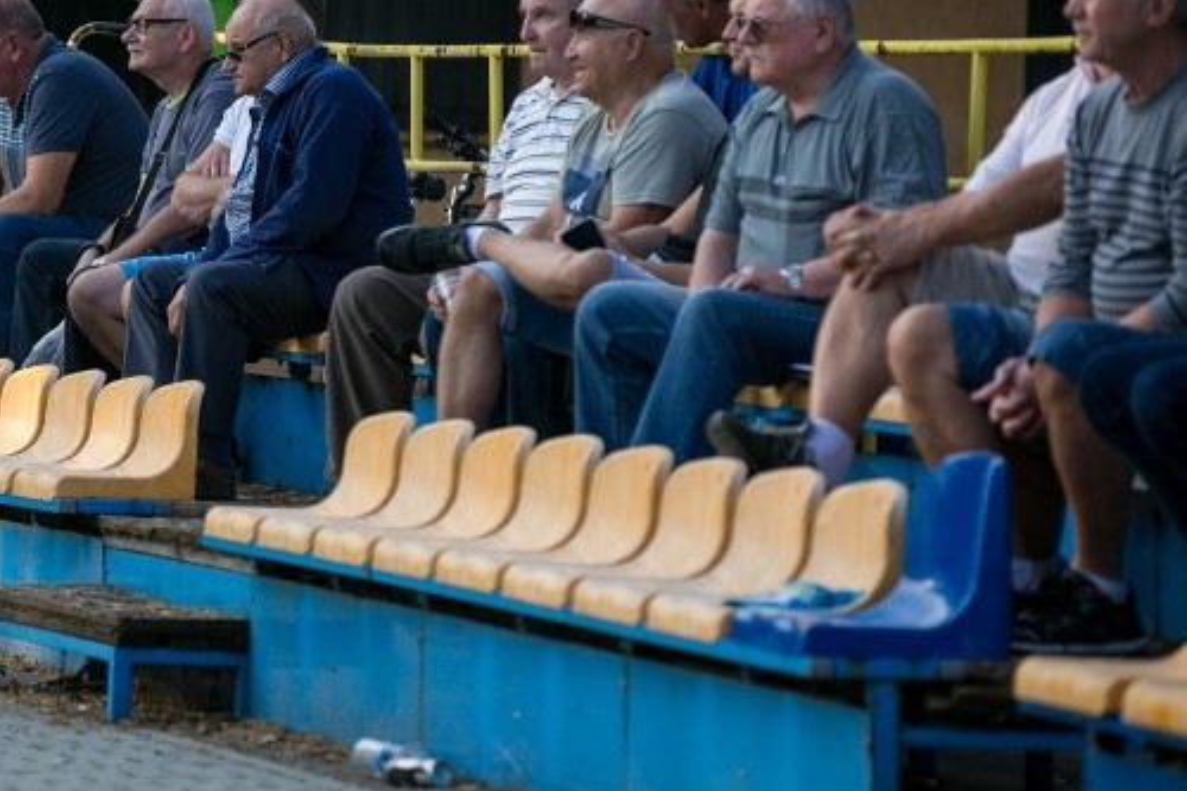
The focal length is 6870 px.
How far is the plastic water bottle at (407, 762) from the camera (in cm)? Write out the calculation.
Edges: (350, 753), (452, 777)
Physical span ≈ 21.5 cm
Apparent span = √((452 − 350)² + (777 − 753)²) = 105 px
Depth = focal length × physical span ÷ apparent span = 6870 × 21.5 ÷ 105 = 1406.7 cm
